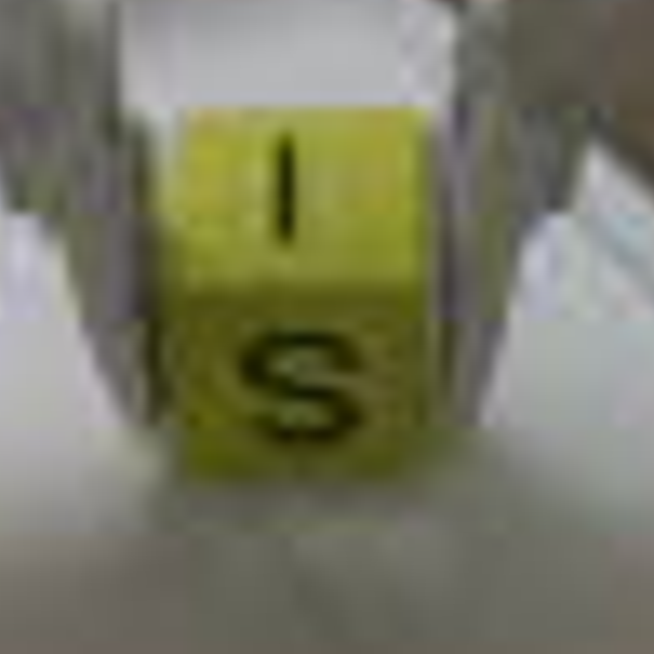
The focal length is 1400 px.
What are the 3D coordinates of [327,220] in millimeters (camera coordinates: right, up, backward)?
(0, 14, -184)

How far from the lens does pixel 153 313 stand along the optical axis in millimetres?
188

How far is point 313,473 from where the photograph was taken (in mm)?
202

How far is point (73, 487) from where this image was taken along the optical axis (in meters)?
0.19

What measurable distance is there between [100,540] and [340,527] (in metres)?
0.03

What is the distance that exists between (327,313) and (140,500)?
3.6 cm

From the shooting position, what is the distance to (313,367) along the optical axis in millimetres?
190

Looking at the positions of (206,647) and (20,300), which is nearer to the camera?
(206,647)

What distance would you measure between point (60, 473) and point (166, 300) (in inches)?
1.17

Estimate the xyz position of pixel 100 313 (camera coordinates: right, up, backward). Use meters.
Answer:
(-0.028, 0.002, -0.177)

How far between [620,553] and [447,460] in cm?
2.7

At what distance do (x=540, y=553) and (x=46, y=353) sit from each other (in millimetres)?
77

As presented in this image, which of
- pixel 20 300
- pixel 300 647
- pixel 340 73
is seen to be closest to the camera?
pixel 300 647

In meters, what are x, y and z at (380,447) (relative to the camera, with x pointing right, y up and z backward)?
(0.008, -0.017, -0.199)

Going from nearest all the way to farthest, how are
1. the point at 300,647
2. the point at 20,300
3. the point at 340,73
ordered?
the point at 300,647
the point at 20,300
the point at 340,73

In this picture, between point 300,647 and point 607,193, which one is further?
point 607,193

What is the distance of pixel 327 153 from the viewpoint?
0.19 metres

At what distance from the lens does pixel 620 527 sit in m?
0.18

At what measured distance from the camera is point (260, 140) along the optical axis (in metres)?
0.19

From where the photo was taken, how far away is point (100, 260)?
6.60 inches

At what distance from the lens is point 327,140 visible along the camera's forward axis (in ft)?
0.63

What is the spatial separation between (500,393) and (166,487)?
4.9 centimetres

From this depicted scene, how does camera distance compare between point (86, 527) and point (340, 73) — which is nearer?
point (86, 527)
